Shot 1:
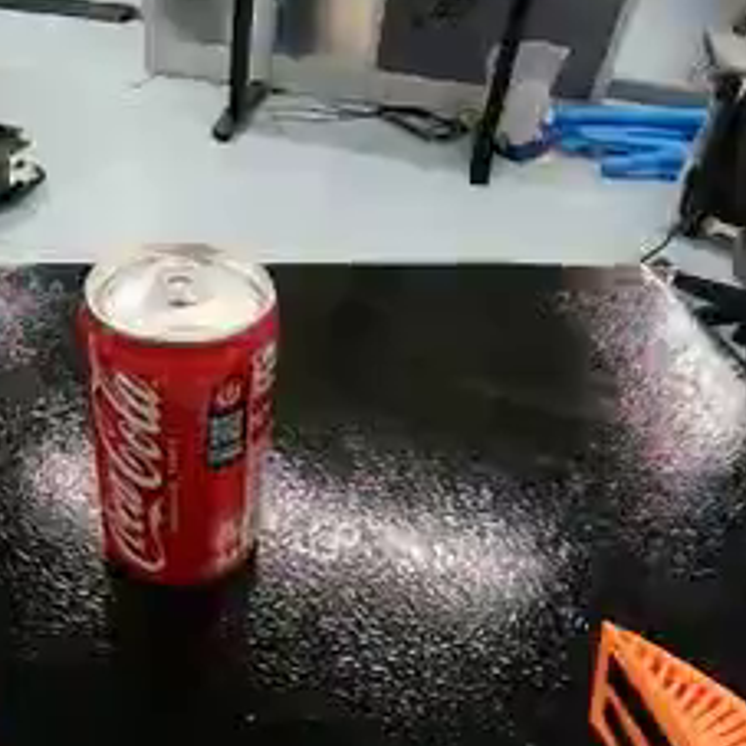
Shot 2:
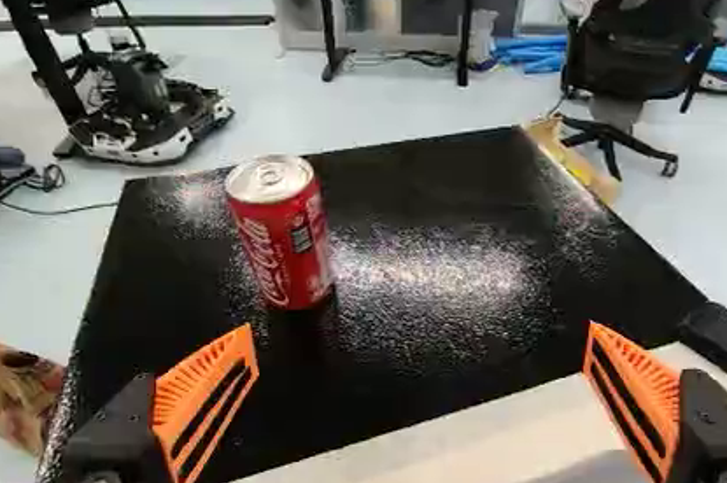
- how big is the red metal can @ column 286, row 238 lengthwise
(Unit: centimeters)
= 11.4
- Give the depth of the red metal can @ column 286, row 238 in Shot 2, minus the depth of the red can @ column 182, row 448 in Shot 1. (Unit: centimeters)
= 3.5
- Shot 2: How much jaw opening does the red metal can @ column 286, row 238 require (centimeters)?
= 5.5
